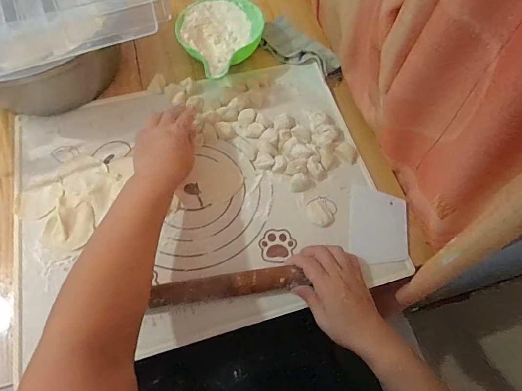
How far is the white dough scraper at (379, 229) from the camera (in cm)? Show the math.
Edge pixels: (370, 188), (370, 264)
True size ~ 10.7 cm
Size in the image = 264 - 188 = 76 px
Focal length ~ 350 px
Depth = focal length * true size / size in the image = 350 * 10.7 / 76 = 49.3 cm
